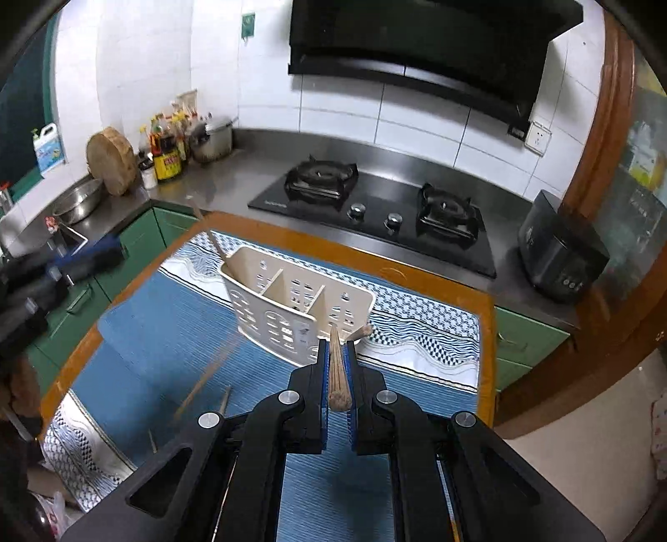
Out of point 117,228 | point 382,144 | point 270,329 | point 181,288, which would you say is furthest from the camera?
point 382,144

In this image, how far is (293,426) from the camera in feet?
0.230

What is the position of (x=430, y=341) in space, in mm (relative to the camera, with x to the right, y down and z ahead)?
(171, 100, 419)

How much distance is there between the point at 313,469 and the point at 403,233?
0.608m

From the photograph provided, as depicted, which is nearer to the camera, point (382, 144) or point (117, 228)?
point (117, 228)

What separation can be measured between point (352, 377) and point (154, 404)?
381 millimetres

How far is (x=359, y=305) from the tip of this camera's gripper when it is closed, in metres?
0.184

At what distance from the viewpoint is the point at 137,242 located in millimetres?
761

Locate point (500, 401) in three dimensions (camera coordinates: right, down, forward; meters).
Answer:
(0.735, 0.515, 0.859)

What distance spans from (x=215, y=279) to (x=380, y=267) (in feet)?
1.146

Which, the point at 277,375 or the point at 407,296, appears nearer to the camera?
the point at 277,375

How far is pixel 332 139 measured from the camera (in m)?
0.918

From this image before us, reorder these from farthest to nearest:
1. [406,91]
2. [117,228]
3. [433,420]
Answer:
[406,91]
[117,228]
[433,420]

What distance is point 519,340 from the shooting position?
0.620 m

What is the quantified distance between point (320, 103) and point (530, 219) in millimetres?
879

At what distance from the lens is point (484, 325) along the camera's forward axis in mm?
461

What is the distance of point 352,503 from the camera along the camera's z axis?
9.52 inches

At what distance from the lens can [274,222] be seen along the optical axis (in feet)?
2.177

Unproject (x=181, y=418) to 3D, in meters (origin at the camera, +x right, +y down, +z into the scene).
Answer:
(-0.222, 0.197, 0.291)

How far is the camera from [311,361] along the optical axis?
350 mm

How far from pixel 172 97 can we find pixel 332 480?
1.507 meters

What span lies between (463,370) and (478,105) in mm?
828

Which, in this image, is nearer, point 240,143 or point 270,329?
point 270,329

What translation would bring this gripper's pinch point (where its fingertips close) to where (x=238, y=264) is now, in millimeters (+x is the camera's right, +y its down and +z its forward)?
(-132, -64, 212)

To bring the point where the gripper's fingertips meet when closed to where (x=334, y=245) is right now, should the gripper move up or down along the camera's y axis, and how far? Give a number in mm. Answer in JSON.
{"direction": "up", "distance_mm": 125}

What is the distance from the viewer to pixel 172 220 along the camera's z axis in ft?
2.588

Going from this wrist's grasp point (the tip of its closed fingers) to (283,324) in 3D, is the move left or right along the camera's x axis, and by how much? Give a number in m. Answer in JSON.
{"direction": "left", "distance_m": 0.059}
